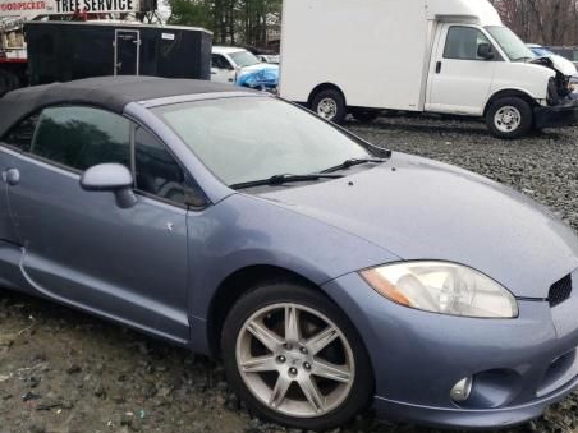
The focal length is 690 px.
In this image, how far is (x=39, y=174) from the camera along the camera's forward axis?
3.60 m

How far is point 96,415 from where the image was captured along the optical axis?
3.02 metres

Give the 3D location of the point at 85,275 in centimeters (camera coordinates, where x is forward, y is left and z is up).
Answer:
(345, 105, -30)

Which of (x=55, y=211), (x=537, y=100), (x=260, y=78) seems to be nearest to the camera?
(x=55, y=211)

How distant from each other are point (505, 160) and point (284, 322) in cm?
806

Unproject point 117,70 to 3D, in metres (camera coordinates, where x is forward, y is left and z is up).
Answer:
(14.09, 3.54, 3.00)

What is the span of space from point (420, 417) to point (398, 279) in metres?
0.54

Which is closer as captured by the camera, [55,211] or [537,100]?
[55,211]

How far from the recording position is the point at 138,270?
3209 millimetres

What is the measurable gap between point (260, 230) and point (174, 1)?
95.0 ft

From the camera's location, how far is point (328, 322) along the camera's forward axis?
2718mm

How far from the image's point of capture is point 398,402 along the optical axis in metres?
2.64

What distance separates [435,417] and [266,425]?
0.75 m

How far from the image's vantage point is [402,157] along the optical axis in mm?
4172

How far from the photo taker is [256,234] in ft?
9.37

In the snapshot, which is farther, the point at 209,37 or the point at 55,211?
the point at 209,37

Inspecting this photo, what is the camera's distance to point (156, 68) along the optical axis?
46.5 ft

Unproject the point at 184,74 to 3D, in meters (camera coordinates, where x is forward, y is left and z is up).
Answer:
(14.08, 2.14, 2.90)

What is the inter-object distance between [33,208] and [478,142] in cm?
1008

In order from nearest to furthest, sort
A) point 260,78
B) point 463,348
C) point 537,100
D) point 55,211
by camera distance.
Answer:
point 463,348, point 55,211, point 537,100, point 260,78

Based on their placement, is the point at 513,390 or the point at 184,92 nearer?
the point at 513,390

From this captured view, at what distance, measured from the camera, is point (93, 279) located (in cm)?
342

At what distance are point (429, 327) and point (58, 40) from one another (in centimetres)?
1357
